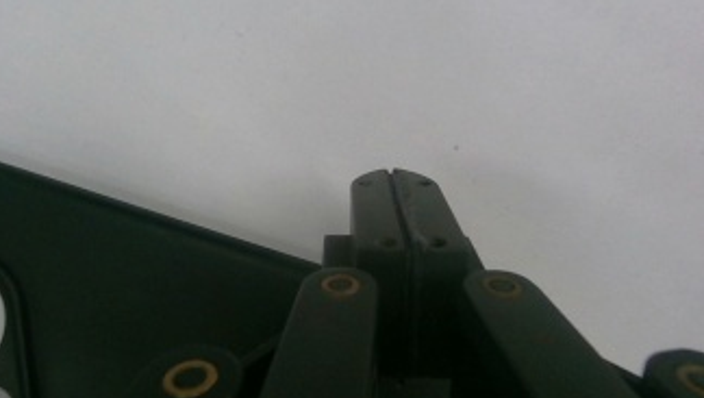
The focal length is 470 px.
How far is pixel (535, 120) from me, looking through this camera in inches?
5.6 inches
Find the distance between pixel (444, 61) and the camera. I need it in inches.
5.7 inches
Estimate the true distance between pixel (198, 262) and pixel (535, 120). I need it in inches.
4.1 inches
